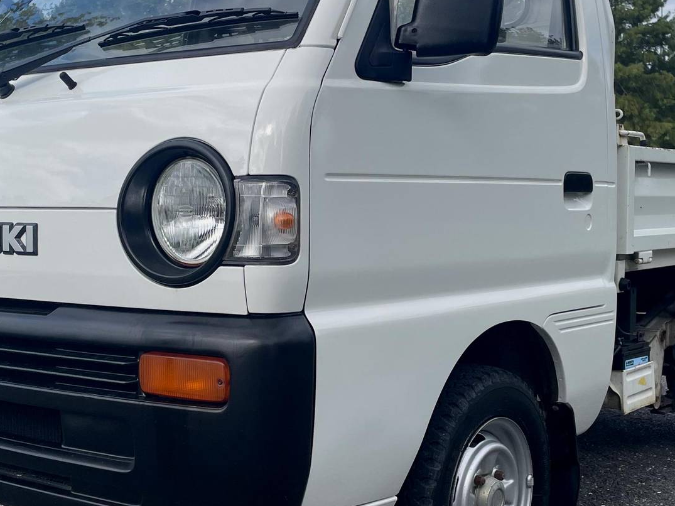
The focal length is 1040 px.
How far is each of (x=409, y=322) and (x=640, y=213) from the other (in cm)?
156

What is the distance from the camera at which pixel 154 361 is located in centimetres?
233

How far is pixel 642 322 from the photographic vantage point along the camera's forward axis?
455 cm

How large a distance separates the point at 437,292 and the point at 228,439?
77cm

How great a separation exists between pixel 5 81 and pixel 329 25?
0.93m

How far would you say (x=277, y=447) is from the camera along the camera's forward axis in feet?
7.53

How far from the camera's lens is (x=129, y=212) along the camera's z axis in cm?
244

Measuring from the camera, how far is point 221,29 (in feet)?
8.59

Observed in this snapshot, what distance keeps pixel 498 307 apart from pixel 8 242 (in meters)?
1.36

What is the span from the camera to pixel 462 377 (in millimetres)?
2921

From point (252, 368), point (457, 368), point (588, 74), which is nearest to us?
point (252, 368)

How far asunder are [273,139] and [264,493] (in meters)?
0.79

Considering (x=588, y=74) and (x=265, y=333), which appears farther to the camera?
(x=588, y=74)

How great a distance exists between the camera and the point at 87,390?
2.44m

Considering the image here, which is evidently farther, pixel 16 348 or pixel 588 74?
pixel 588 74

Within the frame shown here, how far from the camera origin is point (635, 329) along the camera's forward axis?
4.24 metres

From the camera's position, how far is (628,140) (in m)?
3.94

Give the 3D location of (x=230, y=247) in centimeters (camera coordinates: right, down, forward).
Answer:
(-24, -1, 230)

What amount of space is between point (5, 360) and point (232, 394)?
68 centimetres

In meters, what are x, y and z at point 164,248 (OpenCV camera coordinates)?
(-0.40, -0.01, 2.40)

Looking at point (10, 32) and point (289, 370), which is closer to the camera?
point (289, 370)

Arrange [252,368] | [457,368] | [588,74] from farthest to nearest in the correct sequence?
[588,74]
[457,368]
[252,368]

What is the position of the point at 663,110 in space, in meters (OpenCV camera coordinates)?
(16.81, -7.39, 53.90)
